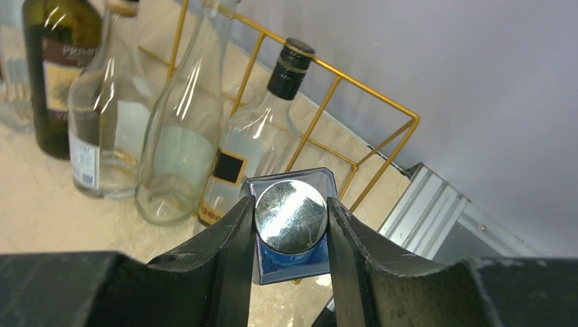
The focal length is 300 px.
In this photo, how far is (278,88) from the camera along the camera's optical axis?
27.0 centimetres

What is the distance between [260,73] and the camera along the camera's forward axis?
1.631ft

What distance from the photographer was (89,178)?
352 millimetres

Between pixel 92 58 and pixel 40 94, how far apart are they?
0.08m

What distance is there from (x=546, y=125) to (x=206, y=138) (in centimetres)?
34.3

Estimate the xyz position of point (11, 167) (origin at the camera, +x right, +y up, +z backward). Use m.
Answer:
(-0.416, 0.000, -0.430)

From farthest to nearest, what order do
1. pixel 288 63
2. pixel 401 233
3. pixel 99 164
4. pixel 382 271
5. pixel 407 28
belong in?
pixel 401 233, pixel 99 164, pixel 407 28, pixel 288 63, pixel 382 271

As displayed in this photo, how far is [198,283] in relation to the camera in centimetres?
6.3

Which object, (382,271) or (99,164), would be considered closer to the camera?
(382,271)

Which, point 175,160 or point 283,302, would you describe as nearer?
point 175,160

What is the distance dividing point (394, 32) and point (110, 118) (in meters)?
0.32

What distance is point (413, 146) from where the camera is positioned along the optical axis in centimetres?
45.3

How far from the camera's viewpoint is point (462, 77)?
0.979 feet

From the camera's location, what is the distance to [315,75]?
463mm

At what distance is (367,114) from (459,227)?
0.23 m

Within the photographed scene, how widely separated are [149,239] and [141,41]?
12.78 inches

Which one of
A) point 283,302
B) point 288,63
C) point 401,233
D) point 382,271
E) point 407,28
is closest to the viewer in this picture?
point 382,271

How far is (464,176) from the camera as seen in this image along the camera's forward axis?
42.7cm

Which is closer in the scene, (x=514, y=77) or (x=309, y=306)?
(x=514, y=77)

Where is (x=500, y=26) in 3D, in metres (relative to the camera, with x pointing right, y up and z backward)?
(0.168, 0.115, -0.238)

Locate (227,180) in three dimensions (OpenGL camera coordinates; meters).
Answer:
(-0.072, -0.013, -0.317)

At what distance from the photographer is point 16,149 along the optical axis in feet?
1.43

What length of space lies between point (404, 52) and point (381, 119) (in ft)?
0.45
